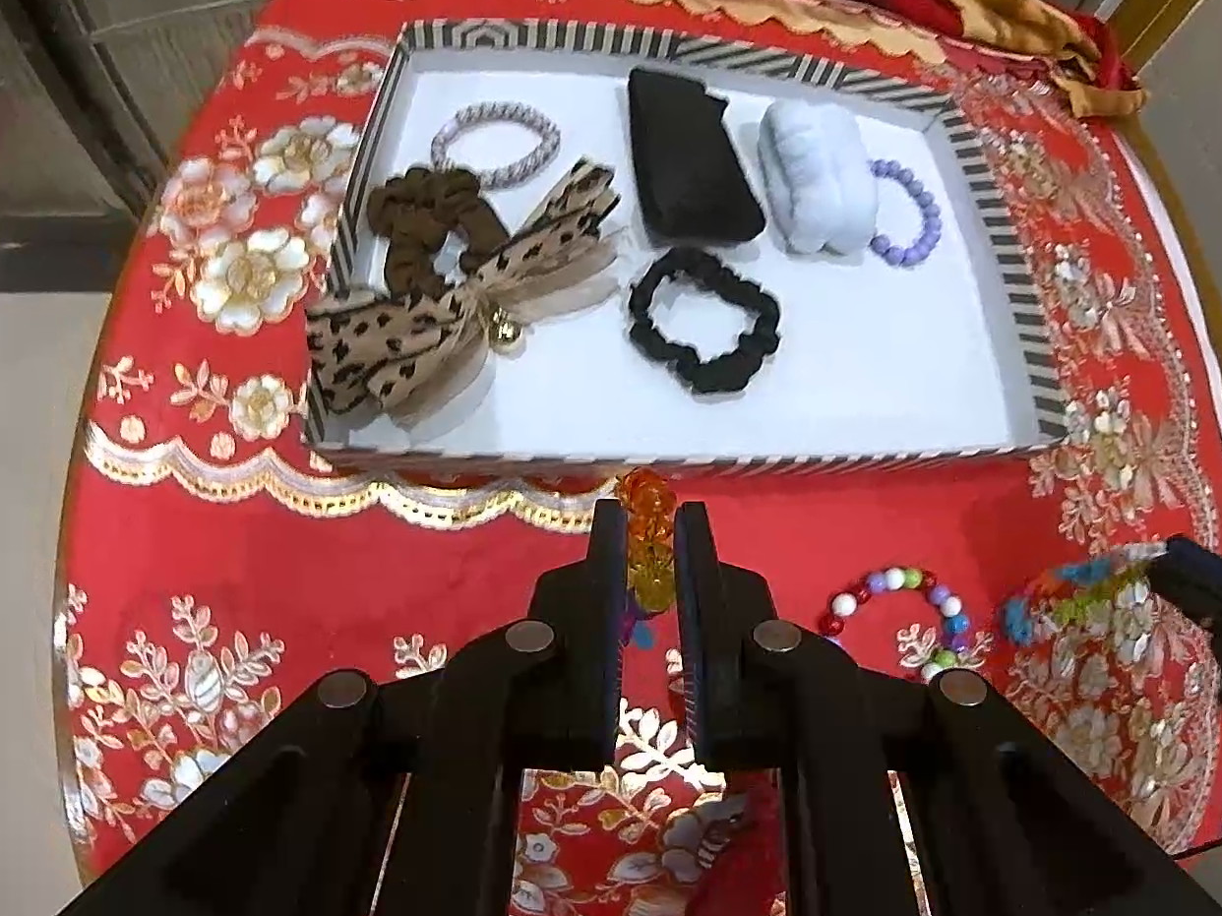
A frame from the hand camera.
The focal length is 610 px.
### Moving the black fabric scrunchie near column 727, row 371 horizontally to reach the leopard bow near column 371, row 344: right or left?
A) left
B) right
A

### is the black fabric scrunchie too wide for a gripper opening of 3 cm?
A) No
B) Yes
B

